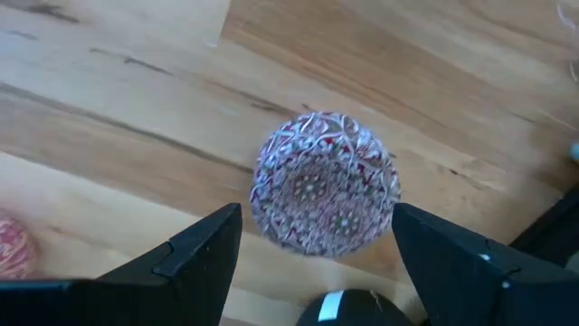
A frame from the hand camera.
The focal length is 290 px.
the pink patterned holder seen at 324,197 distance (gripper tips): 6 millimeters
